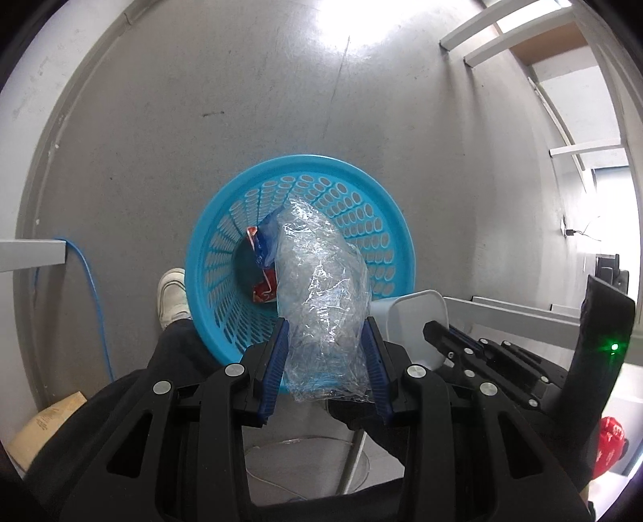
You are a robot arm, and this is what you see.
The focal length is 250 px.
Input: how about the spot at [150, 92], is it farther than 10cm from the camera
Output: yes
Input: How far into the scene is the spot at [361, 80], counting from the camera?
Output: approximately 51.8cm
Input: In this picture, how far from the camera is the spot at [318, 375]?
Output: approximately 11.1cm
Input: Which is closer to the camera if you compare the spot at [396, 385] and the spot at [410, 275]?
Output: the spot at [396, 385]
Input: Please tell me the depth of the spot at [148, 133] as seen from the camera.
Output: approximately 36.3cm
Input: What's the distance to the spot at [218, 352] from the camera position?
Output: approximately 22.0cm
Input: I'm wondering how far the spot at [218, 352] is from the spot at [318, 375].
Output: approximately 15.4cm
